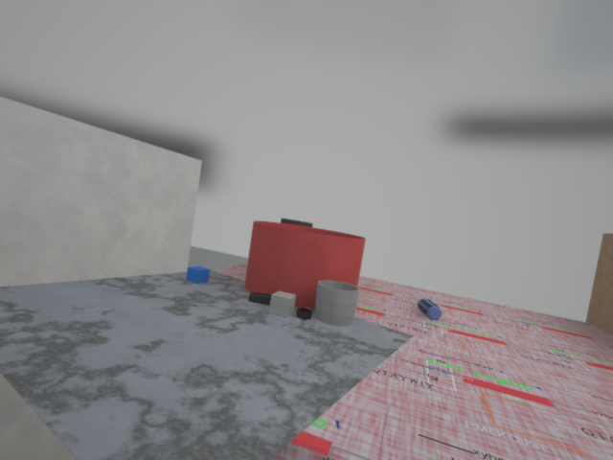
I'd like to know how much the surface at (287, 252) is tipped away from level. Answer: 90 deg
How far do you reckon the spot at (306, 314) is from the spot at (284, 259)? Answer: 3.8 in
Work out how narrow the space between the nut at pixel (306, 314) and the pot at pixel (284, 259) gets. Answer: 1.4 in
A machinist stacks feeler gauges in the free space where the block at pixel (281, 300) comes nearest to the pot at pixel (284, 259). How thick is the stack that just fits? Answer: 1.2 in
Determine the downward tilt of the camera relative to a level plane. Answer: 3 deg
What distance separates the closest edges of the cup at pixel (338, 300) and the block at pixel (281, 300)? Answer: 1.1 in
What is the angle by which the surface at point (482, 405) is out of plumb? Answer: 90 deg
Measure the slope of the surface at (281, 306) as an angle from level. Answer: 90 deg
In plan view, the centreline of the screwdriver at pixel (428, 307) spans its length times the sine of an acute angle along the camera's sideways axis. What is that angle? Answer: 1 deg
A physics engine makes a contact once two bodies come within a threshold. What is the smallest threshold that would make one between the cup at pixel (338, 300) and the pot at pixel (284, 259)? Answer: 0.6 in
